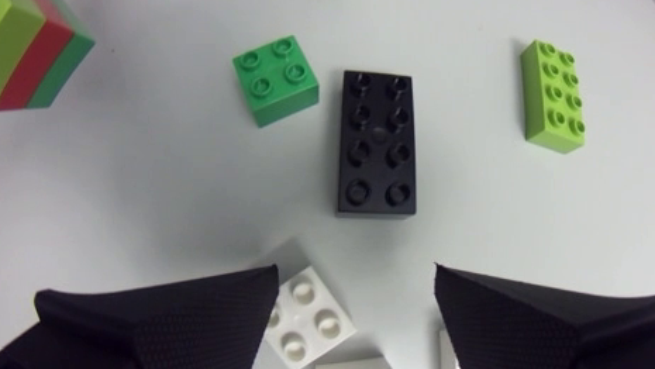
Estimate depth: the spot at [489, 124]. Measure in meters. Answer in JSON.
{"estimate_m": 0.153}

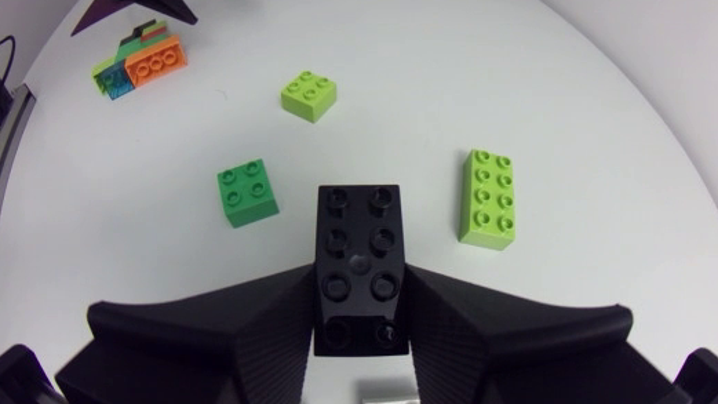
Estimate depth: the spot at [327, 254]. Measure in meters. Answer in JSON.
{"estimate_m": 0.105}

